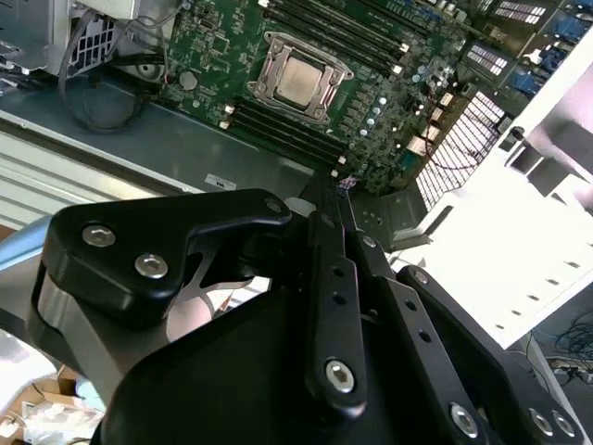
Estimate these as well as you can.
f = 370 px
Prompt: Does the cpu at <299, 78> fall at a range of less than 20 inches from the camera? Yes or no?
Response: Yes.

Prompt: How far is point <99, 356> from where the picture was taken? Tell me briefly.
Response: Roughly 2.6 inches.

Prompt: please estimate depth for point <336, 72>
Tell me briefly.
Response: About 15.5 inches from the camera.

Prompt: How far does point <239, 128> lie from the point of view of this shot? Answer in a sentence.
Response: I'd say 17.4 inches.

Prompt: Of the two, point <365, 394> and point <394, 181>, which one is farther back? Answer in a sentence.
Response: It's point <394, 181>.

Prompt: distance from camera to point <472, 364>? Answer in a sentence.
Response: The camera is 3.7 inches from point <472, 364>.

